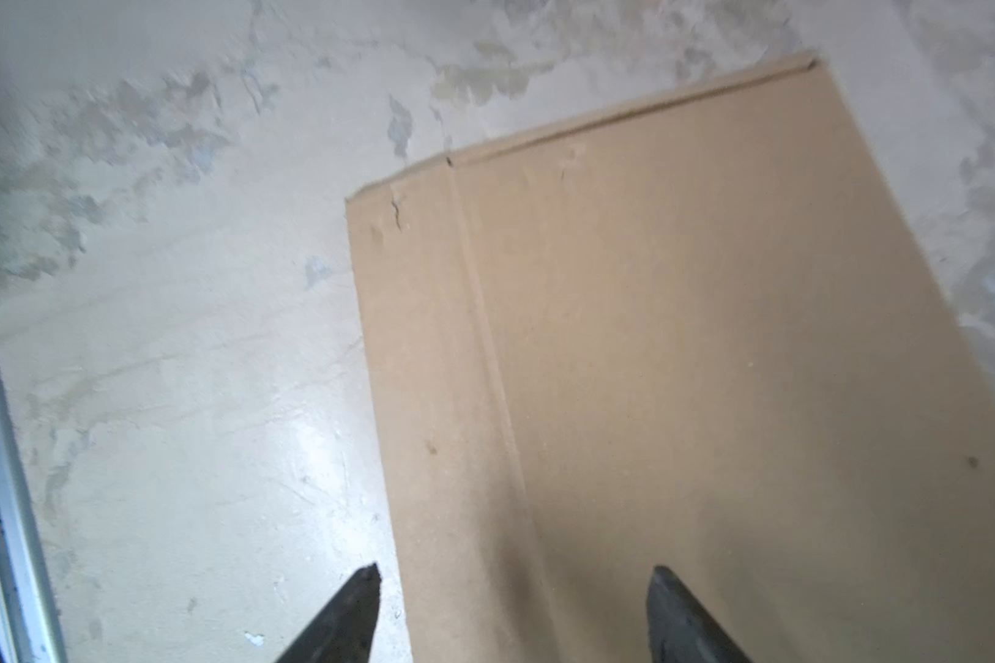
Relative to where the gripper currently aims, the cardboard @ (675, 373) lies 0.06 metres right and 0.02 metres up.
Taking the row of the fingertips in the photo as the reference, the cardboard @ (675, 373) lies above it.
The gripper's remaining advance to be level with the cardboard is 0.07 metres.
